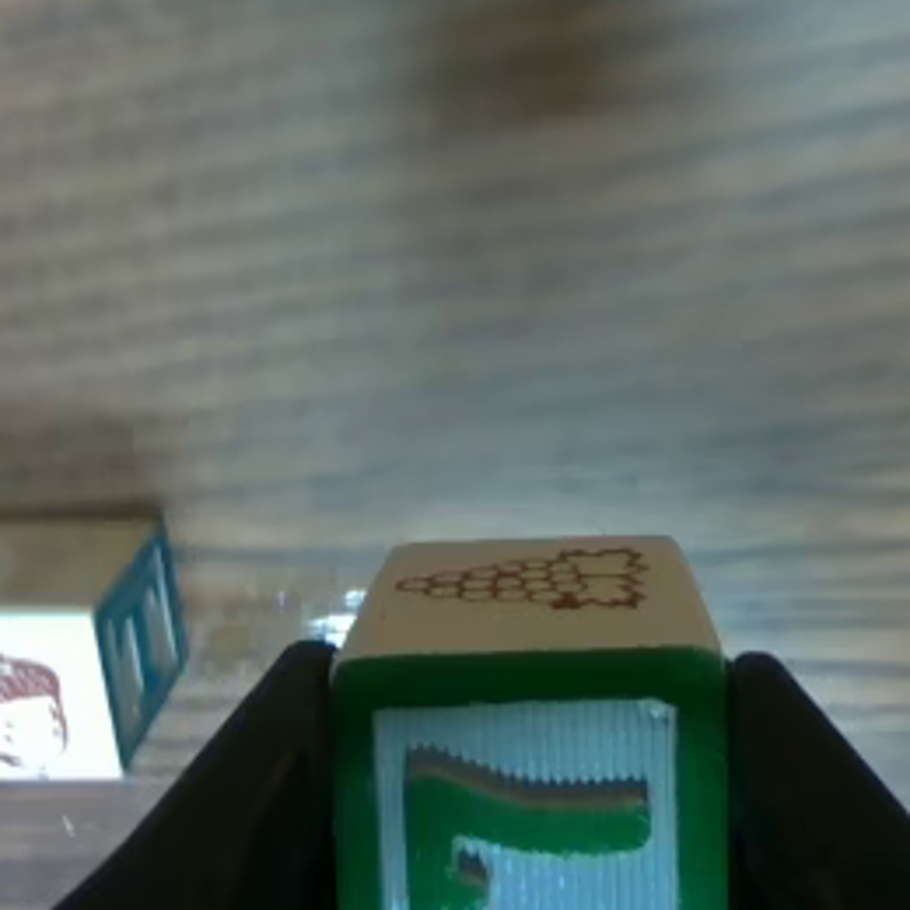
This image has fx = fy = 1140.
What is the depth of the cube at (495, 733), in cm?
8.3
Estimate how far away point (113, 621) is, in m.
0.175
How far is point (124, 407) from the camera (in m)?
0.189
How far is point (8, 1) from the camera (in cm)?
16.9
